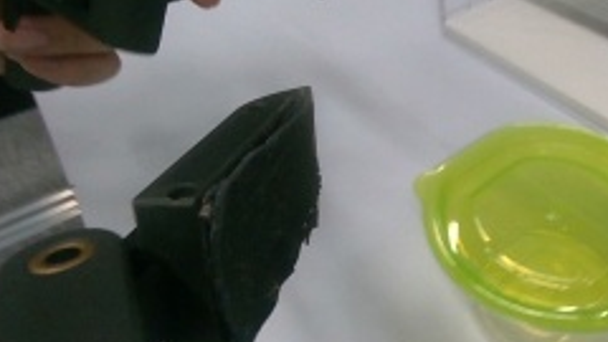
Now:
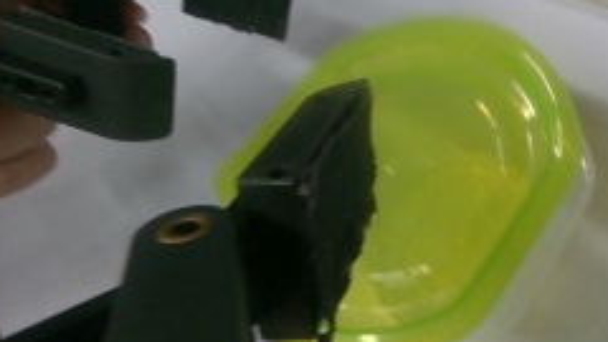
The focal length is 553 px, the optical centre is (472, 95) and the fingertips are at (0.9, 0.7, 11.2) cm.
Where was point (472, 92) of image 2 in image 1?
[601, 187]
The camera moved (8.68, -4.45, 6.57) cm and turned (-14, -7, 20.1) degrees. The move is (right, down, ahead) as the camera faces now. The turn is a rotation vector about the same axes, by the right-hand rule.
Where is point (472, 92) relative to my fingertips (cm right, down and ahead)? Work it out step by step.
In image 1: (601, 187)
Lens distortion: small
Without the rotation = (601, 187) rotated by (14, 7, -20.1) degrees = (675, -10)
Disparity in x = 675 - 472 = 203 px
Pixels from centre = 675 - 472 = 203 px
Depth = (focal length * move right - pixels from centre * move ahead) / disparity = (553 * 8.68 - 203 * 6.57) / 203 = (4800.04 - 1333.71) / 203 = 3466.33 / 203 = 17.1 cm
Right of the camera = (x - centre x) * depth / focal length = (472 - 472) * 17.1 / 553 = 0.0 cm
Down from the camera = (y - centre y) * depth / focal length = (92 - 95) * 17.1 / 553 = -0.1 cm
Offset = (right, down, depth) - fingertips = (0.0, -0.1, 17.1) - (0.9, 0.7, 11.2) = (-0.9, -0.8, 5.9) cm
Between the fingers? no
